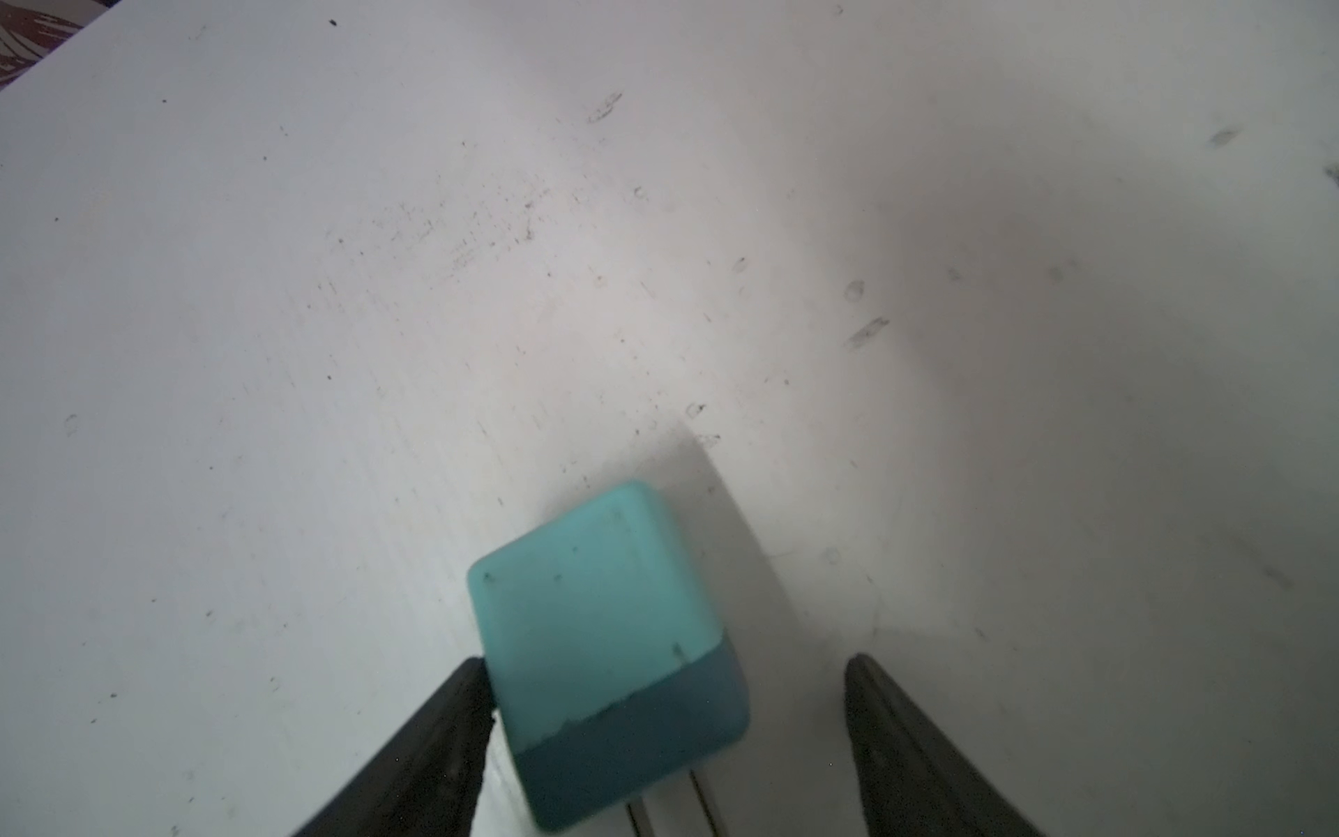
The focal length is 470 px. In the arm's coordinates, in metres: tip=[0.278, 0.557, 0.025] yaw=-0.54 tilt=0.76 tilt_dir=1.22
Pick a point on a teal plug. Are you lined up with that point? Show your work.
Teal plug: at (605, 653)
Where the gripper would land, going straight down: (662, 679)
Gap right in the picture: about -0.005 m
Gap up in the picture: about 0.007 m
Picture right, in the arm's axes = (cos(yaw), sin(yaw)) = (cos(-0.54), sin(-0.54)) = (0.858, -0.514)
Picture up, in the arm's axes = (-sin(yaw), cos(yaw)) = (0.514, 0.858)
Move = gap right * picture right + gap up * picture up = -0.005 * (0.858, -0.514) + 0.007 * (0.514, 0.858) = (-0.001, 0.009) m
Target = tip + move = (0.278, 0.557) + (-0.001, 0.009) = (0.277, 0.566) m
Distance to move = sqrt((-0.001)^2 + 0.009^2) = 0.009 m
Lined up (within 0.02 m)? 0.009 < 0.02, so yes
